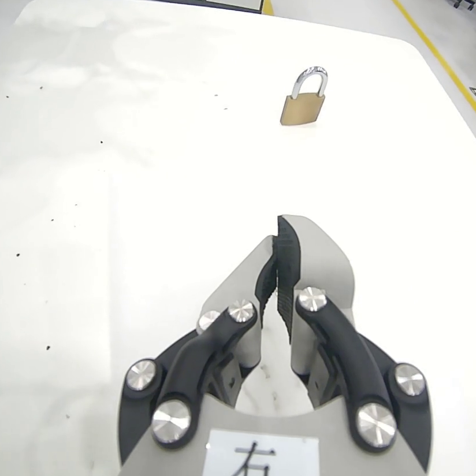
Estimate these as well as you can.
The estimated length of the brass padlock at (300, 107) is 60 mm.
